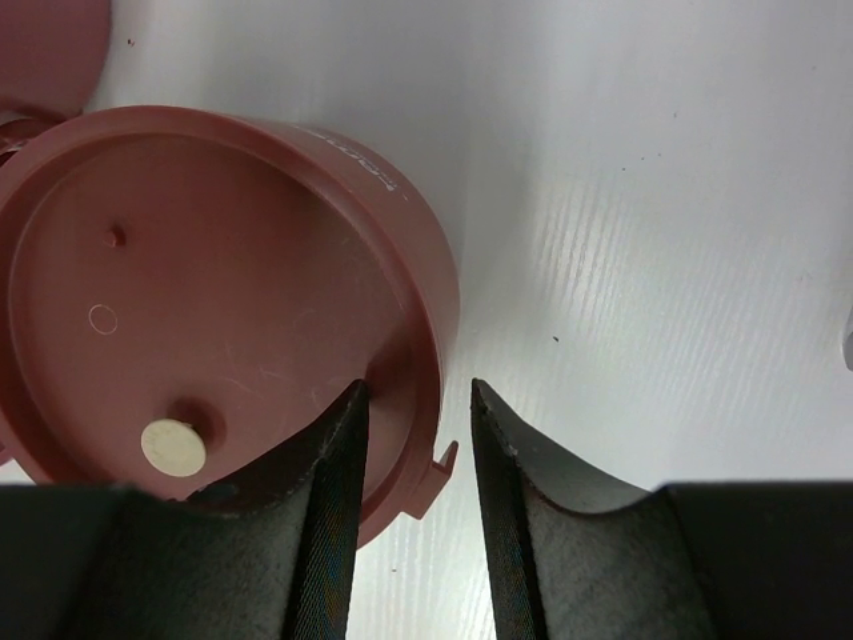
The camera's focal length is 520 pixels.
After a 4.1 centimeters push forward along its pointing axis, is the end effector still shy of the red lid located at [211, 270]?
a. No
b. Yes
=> a. No
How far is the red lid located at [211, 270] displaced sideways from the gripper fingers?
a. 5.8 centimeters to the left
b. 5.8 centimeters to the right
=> a. 5.8 centimeters to the left
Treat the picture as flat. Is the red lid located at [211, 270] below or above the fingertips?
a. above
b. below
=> a. above
